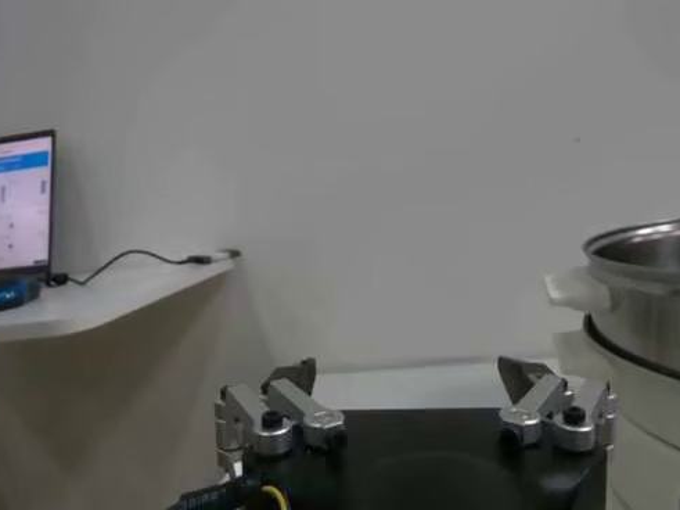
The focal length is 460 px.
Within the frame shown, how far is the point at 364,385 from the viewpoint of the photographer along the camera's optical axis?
26.87 inches

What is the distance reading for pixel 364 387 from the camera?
67.7 cm

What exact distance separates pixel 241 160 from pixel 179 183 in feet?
0.382

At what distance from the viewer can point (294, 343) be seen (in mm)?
774

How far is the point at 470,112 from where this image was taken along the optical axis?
65.4cm

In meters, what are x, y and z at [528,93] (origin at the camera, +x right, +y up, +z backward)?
(0.271, 0.232, -0.630)

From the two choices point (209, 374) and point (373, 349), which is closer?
point (373, 349)

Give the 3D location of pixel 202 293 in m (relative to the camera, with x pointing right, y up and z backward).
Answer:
(-0.229, -0.064, -0.794)

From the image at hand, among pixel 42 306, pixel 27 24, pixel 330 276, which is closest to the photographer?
pixel 42 306

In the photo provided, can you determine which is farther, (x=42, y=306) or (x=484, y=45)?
(x=484, y=45)

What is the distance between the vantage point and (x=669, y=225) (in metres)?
0.440

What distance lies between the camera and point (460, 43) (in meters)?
0.641

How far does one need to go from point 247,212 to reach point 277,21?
29.4 centimetres

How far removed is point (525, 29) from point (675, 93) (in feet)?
0.741

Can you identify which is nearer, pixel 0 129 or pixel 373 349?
pixel 373 349

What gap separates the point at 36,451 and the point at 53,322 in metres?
0.625

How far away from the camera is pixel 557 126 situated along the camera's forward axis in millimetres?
628

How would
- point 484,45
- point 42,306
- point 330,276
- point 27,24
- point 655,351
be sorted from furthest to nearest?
point 27,24, point 330,276, point 484,45, point 42,306, point 655,351

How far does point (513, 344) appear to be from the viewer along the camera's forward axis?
694 millimetres

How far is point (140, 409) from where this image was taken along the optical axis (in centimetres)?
85.5

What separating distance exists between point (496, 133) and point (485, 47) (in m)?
0.121

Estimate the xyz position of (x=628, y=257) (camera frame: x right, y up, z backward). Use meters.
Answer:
(0.289, -0.002, -0.428)

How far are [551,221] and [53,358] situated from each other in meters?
0.898
